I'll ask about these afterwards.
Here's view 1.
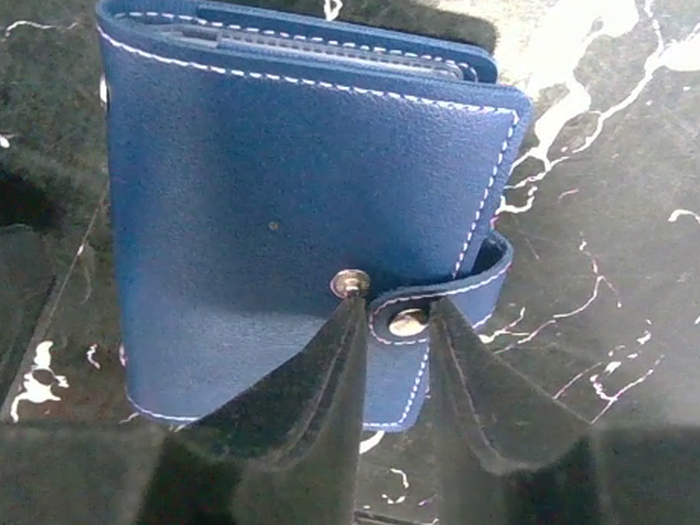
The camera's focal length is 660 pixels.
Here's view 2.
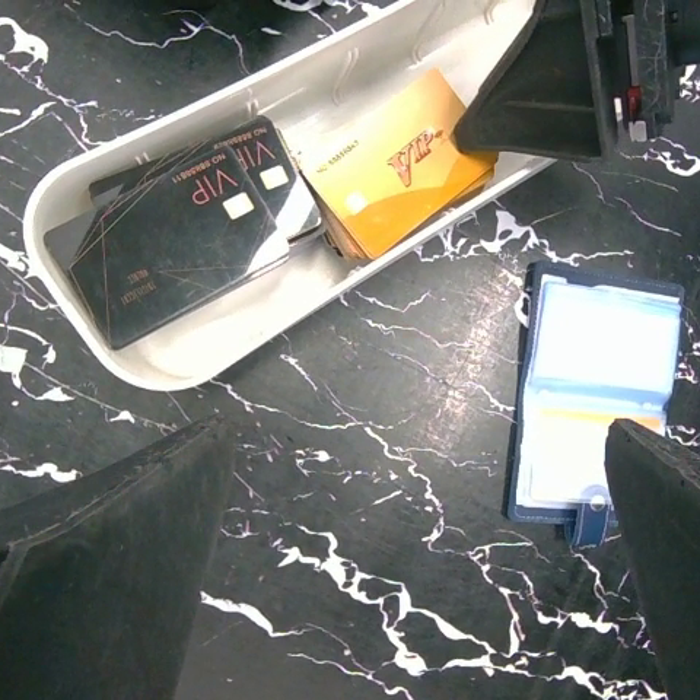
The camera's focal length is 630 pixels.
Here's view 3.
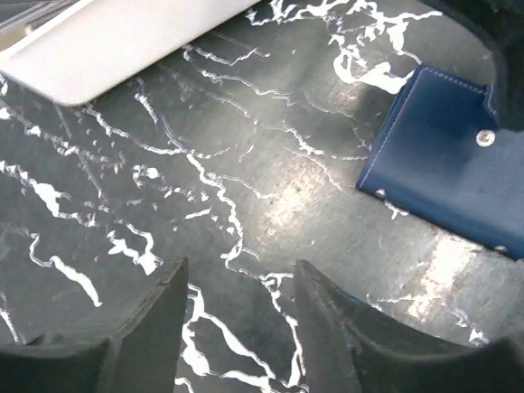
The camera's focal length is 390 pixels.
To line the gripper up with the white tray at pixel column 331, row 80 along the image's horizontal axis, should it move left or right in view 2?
left
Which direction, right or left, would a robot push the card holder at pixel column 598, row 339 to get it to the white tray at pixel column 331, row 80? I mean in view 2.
left
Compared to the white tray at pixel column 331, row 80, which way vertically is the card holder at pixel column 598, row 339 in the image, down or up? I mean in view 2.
down
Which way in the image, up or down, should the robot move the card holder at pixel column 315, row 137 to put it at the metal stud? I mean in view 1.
down
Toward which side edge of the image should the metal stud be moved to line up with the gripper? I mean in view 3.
left
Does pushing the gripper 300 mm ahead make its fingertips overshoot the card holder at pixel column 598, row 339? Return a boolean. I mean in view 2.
true
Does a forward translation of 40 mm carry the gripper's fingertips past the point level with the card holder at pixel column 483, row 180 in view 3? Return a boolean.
false
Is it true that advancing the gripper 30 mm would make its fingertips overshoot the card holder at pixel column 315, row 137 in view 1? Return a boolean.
true
